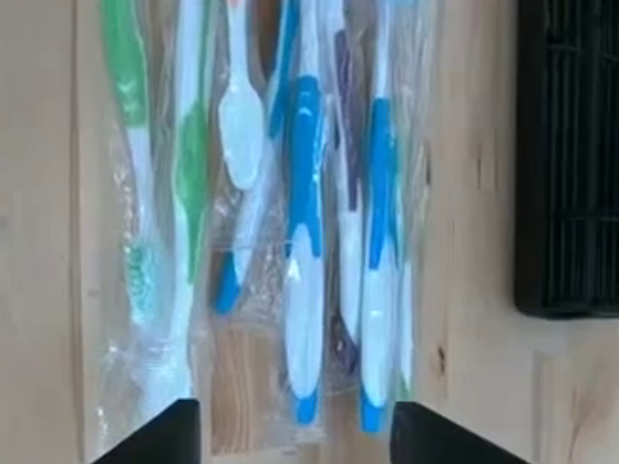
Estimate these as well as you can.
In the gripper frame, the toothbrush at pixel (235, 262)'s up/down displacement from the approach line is 0.1 centimeters up.
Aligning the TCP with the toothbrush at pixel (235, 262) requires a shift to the left.
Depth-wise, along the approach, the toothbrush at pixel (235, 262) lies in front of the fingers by 10.4 centimeters.
